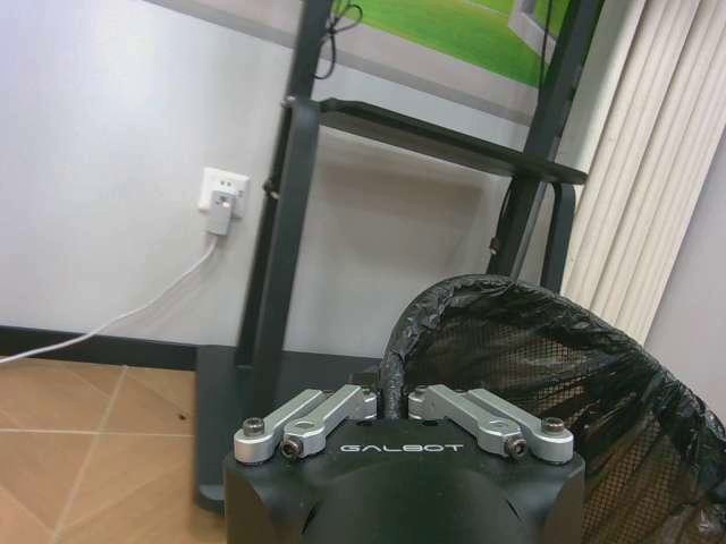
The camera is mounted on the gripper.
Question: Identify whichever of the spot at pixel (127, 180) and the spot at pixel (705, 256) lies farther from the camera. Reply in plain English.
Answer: Farther: the spot at pixel (705, 256)

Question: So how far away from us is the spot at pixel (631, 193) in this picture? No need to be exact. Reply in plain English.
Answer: Approximately 100 centimetres.

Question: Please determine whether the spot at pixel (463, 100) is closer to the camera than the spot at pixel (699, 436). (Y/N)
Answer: N.

